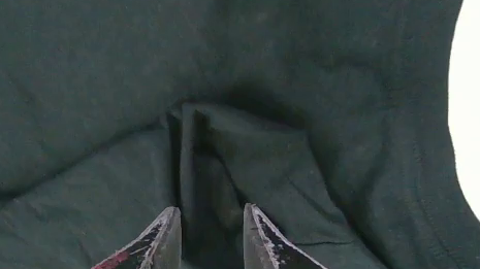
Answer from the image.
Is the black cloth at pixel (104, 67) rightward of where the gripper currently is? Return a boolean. false
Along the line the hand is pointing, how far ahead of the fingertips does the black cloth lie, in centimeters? 11.6 centimeters from the fingertips.
